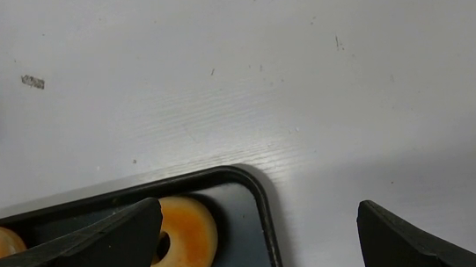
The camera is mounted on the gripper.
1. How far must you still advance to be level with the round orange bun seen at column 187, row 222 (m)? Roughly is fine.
0.07 meters
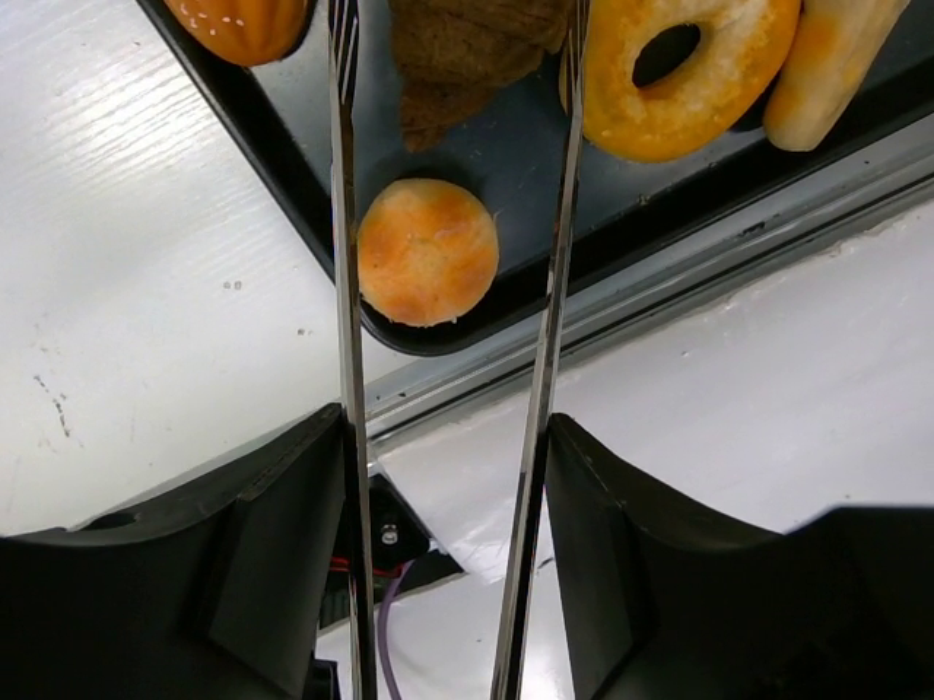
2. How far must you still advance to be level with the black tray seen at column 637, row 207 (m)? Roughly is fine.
0.16 meters
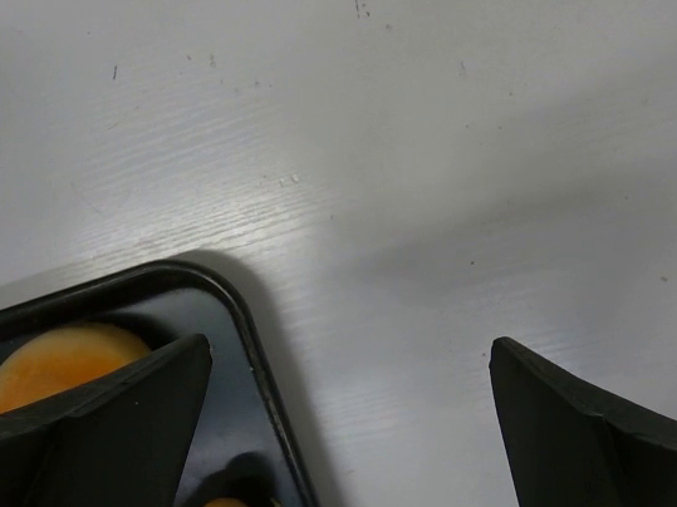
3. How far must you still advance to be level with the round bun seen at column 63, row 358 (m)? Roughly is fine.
0.03 meters
